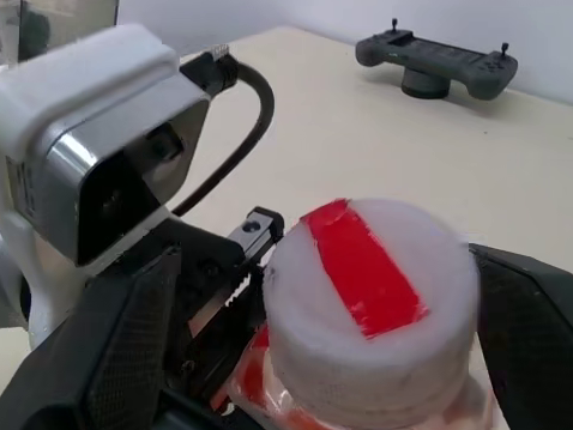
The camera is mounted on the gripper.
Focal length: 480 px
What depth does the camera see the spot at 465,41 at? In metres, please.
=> 0.678
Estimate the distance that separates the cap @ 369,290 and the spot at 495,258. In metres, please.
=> 0.023
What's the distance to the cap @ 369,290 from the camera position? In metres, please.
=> 0.084
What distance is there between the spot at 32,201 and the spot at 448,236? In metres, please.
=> 0.089
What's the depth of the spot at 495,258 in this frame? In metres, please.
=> 0.086
